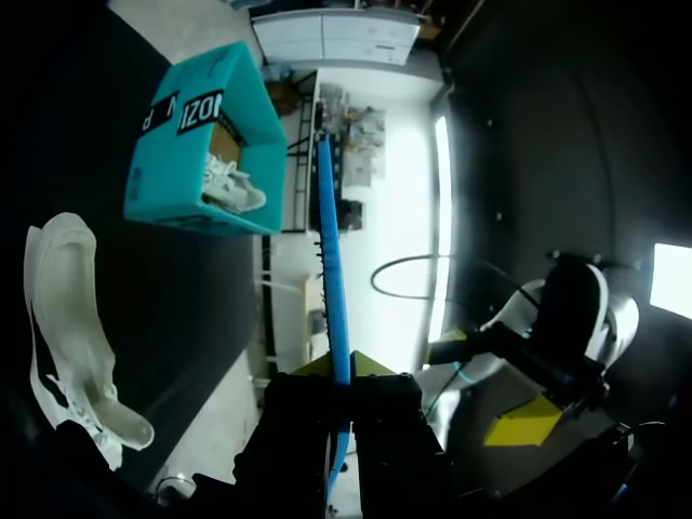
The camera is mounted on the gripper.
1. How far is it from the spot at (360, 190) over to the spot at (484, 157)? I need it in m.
Approximately 1.979 metres
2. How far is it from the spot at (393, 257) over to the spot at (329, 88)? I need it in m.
Approximately 2.708 metres
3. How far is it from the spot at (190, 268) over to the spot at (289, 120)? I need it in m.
Approximately 3.301 metres
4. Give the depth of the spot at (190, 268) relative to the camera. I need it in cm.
Approximately 40.2 centimetres
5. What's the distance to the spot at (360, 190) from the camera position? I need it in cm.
Approximately 297.3 centimetres
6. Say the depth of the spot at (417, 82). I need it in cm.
Approximately 238.8 centimetres
